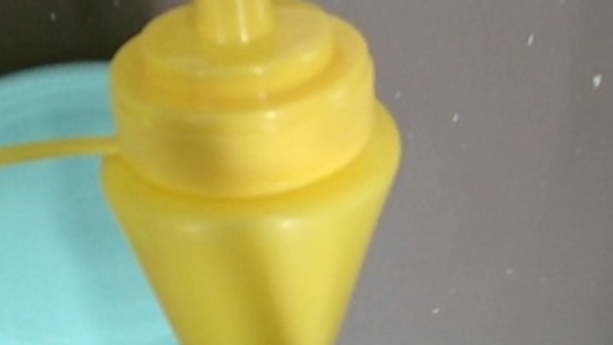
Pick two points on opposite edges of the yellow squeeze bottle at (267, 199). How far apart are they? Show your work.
Real span ~ 4.0 cm
Edge pixels: (136, 251), (398, 149)
Span in the image = sqrt((398 - 136)**2 + (251 - 149)**2) = 281 px
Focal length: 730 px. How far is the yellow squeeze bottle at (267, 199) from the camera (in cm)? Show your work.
Distance from the camera = focal length * real span / span in the image = 730 * 4.0 / 281 = 10.4 cm
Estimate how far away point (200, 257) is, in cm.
9.8
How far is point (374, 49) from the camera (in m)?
0.296
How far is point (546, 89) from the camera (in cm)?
33.6
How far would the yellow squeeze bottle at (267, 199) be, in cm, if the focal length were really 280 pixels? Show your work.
Distance from the camera = focal length * real span / span in the image = 280 * 4.0 / 281 = 4.0 cm
